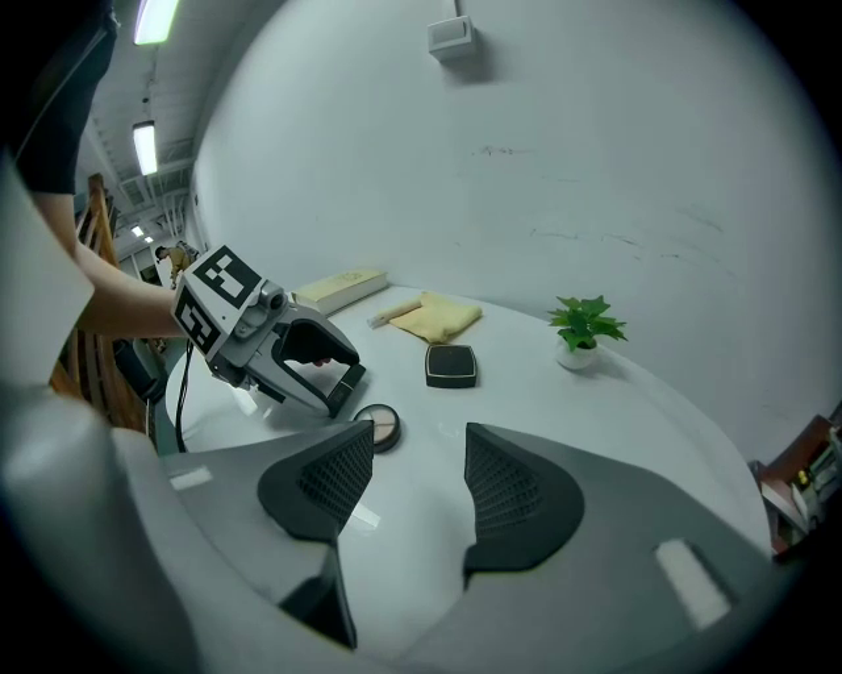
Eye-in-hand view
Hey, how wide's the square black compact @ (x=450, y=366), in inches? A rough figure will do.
3 inches
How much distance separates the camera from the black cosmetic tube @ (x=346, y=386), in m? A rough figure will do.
0.22 meters
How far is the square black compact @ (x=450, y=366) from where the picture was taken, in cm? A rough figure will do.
25 centimeters
